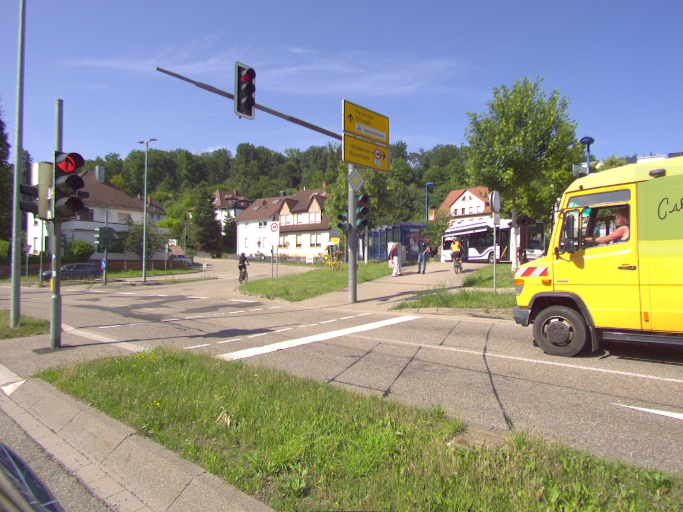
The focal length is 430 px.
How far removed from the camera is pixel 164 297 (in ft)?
71.3

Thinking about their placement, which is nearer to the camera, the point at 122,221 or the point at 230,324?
the point at 230,324

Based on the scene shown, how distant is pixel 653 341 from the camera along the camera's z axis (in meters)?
5.35

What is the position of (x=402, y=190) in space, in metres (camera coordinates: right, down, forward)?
(3.94, -4.12, 27.50)

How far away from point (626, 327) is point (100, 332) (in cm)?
1029

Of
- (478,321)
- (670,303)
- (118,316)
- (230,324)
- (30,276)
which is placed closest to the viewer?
(670,303)

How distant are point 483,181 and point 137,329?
13.1 meters

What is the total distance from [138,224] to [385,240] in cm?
3641

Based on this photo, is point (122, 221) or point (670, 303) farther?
point (122, 221)

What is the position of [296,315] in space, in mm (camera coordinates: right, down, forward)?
(-1350, 1719, 12711)

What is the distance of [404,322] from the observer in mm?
10252

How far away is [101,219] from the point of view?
5040 cm

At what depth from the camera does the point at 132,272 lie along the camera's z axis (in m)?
43.7

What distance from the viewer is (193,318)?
40.6 feet

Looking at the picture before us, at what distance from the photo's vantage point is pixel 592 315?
20.7 feet

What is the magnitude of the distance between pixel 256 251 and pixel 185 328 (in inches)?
2153

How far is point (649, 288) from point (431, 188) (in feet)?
75.6

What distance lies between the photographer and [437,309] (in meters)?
11.2

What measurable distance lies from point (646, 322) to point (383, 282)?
15.2m

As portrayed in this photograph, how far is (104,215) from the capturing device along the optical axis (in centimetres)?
5045

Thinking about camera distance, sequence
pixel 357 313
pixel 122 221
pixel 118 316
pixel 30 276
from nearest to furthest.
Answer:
pixel 357 313 < pixel 118 316 < pixel 30 276 < pixel 122 221

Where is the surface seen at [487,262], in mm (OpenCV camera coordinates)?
(9839, 401, 28370)

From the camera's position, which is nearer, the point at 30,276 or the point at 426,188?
the point at 426,188
